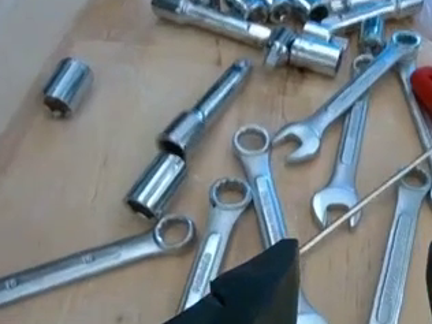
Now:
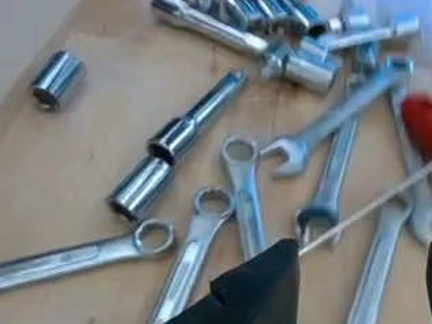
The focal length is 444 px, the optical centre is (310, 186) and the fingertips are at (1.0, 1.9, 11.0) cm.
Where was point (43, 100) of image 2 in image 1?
[54, 107]
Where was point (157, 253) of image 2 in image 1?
[179, 248]
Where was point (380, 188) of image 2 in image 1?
[397, 165]
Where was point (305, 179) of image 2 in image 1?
[320, 163]
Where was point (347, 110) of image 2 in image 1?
[357, 89]
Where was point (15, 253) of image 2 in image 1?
[41, 258]
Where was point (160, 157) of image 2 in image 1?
[173, 153]
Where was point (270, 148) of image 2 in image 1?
[281, 135]
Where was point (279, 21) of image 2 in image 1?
[280, 7]
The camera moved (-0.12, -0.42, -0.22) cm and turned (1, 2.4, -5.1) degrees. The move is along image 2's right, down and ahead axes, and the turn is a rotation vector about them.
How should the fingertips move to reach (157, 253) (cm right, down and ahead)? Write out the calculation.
In image 1: (179, 248)
Lens distortion: small
With the camera's turn undone = (179, 248) rotated by (-1, -2.4, 5.1) degrees = (153, 244)
Shift in y = 244 - 253 = -9 px, too small to triangulate
Depth by eye ≈ 17.6 cm
Right of the camera = (x - centre x) × depth / focal length = (157 - 310) × 17.6 / 444 = -6.1 cm
Down from the camera = (y - centre y) × depth / focal length = (253 - 186) × 17.6 / 444 = 2.7 cm
From the fingertips = (right, down, depth) - fingertips = (-6.1, 2.7, 17.6) - (1.0, 1.9, 11.0) = (-7.1, 0.8, 6.6) cm
Would closing now pinch that exact spot? no
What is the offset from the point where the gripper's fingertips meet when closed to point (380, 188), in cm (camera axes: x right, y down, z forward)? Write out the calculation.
In image 1: (397, 165)
Lens distortion: small
With the camera's turn undone = (397, 165) rotated by (-1, -2.4, 5.1) degrees = (379, 180)
Shift in y = 180 - 188 = -8 px, too small to triangulate
Depth by eye ≈ 21.8 cm
Right of the camera = (x - centre x) × depth / focal length = (380 - 310) × 21.8 / 444 = 3.4 cm
Down from the camera = (y - centre y) × depth / focal length = (188 - 186) × 21.8 / 444 = 0.1 cm
From the fingertips = (right, down, depth) - fingertips = (3.4, 0.1, 21.8) - (1.0, 1.9, 11.0) = (2.4, -1.8, 10.8) cm
Would closing now pinch that exact spot? no
